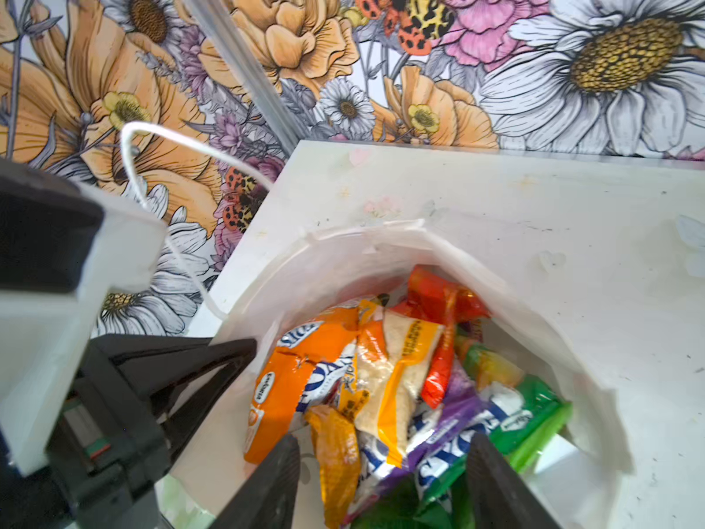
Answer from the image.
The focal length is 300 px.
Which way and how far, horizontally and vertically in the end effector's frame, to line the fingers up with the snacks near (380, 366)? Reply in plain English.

You'd move 0.1cm to the right and 5.0cm down.

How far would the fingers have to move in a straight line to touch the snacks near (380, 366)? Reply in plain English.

The fingertips are 10.4cm from the snacks near (380, 366).

